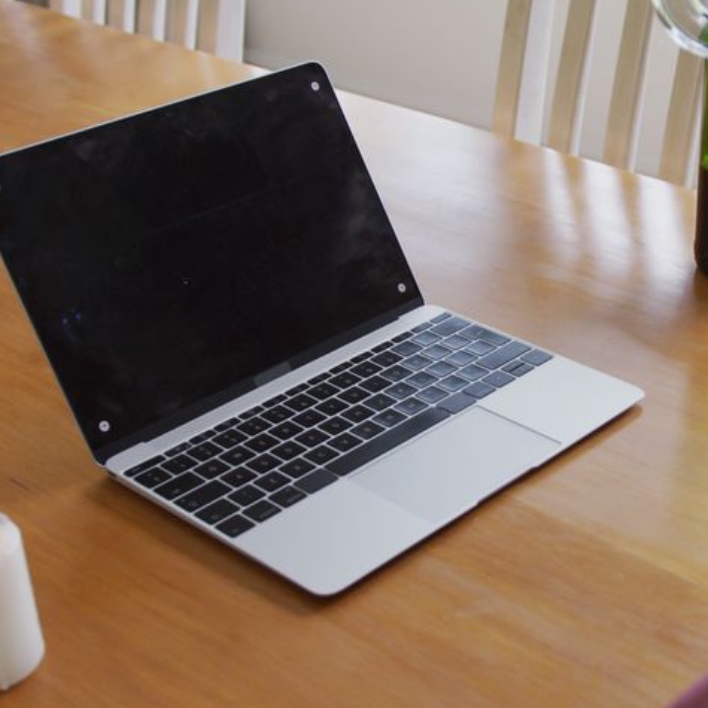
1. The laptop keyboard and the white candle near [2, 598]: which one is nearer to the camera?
Measured from the camera, the closer of the laptop keyboard and the white candle near [2, 598] is the white candle.
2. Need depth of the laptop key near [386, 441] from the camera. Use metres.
In this image, the depth of the laptop key near [386, 441] is roughly 1.25m.
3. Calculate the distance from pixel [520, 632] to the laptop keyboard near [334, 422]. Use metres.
The actual distance between pixel [520, 632] and the laptop keyboard near [334, 422] is close to 0.21m.
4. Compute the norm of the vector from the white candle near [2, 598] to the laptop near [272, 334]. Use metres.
The distance separating the white candle near [2, 598] and the laptop near [272, 334] is roughly 0.28m.
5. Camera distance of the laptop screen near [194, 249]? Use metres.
From where the picture was taken, the laptop screen near [194, 249] is about 1.29m away.
